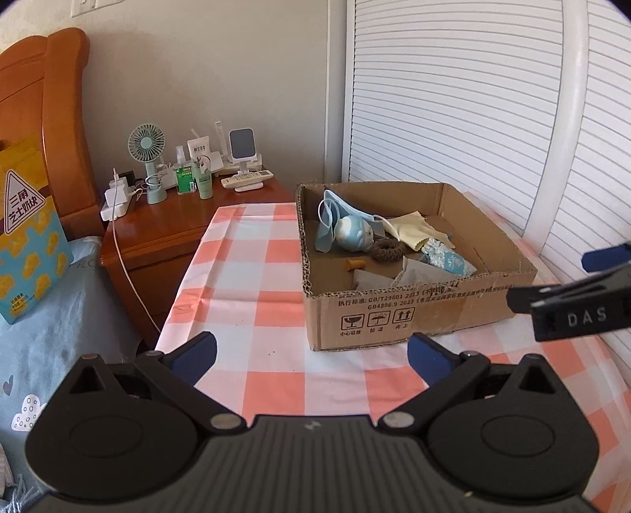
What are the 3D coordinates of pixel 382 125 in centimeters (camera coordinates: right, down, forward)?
(21.9, -43.1, 82.3)

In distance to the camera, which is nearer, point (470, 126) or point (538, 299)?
point (538, 299)

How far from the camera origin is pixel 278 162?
102.2 cm

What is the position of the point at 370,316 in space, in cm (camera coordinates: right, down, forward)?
(5.1, 4.6, 25.5)

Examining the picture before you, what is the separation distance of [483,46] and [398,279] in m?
0.556

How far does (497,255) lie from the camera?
326 millimetres

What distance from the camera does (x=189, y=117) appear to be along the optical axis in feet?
2.582

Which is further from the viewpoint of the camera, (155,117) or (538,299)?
(155,117)

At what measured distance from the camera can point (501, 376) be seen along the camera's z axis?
0.073 meters

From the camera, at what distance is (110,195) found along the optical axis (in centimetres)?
60.9

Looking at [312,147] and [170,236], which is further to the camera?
[312,147]

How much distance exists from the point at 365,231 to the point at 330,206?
59 mm

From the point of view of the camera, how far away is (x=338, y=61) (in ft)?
2.814

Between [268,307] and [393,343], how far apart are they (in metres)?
0.144

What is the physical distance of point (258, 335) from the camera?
300 mm

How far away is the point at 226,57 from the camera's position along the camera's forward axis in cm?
72.5

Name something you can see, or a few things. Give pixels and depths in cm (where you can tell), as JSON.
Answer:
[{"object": "brown hair scrunchie", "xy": [389, 249], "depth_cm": 37.0}, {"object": "yellow bag", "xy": [28, 237]}, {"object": "small fan", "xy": [148, 162], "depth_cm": 64.8}, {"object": "table", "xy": [252, 284], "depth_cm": 36.1}, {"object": "blue face mask", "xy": [331, 215], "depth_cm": 37.3}, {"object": "cardboard box", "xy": [418, 316], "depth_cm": 26.4}]

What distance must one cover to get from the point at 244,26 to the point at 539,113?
0.852 meters
